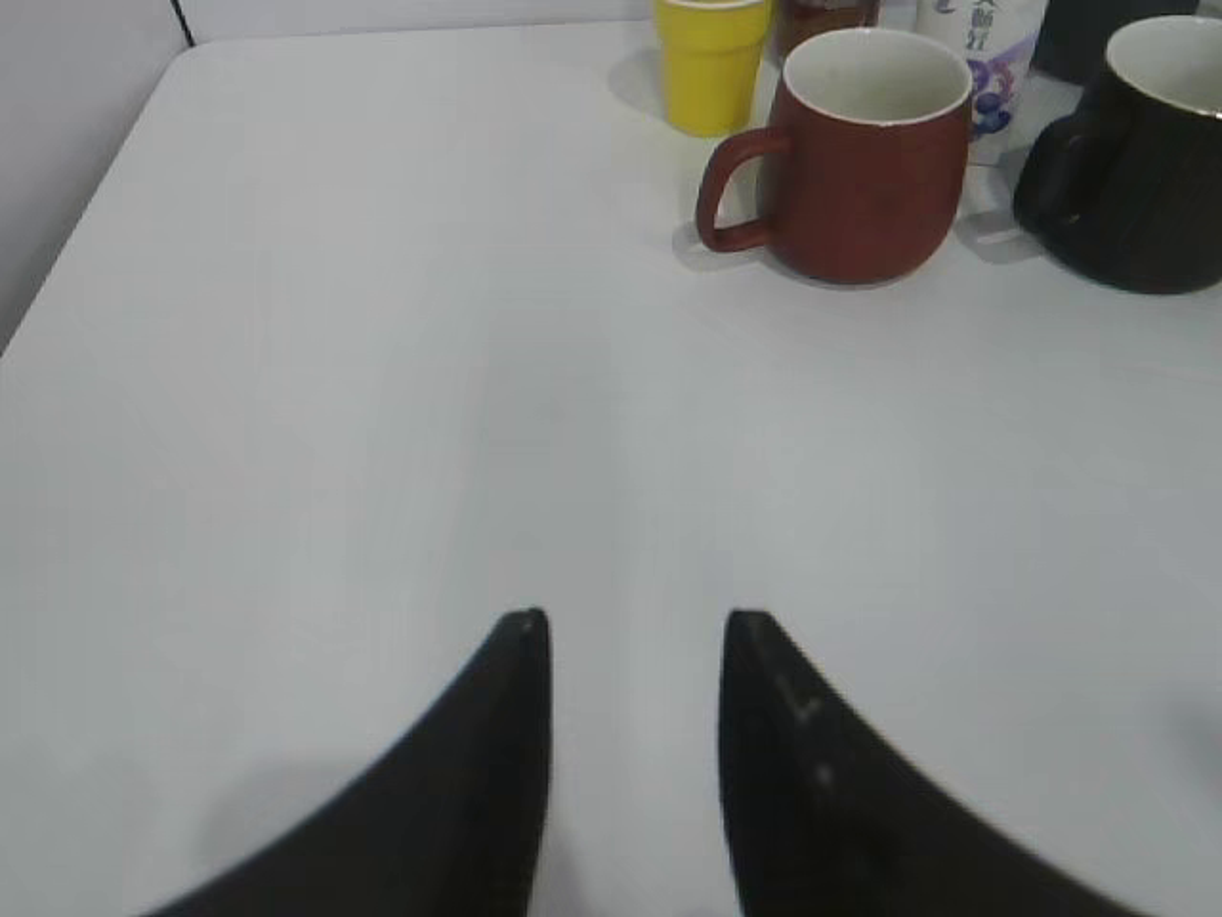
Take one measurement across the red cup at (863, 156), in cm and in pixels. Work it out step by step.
True span ≈ 8.9 cm
Edge pixels: (762, 127), (964, 185)
Span in the image = √((964 - 762)² + (185 - 127)²) = 210 px
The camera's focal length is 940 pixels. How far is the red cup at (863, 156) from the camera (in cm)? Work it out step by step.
Depth = focal length · true span / span in the image = 940 · 8.9 / 210 = 39.8 cm
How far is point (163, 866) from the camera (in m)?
0.271
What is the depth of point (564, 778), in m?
0.282
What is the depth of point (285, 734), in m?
0.296
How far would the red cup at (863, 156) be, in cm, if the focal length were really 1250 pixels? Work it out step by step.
Depth = focal length · true span / span in the image = 1250 · 8.9 / 210 = 53.0 cm
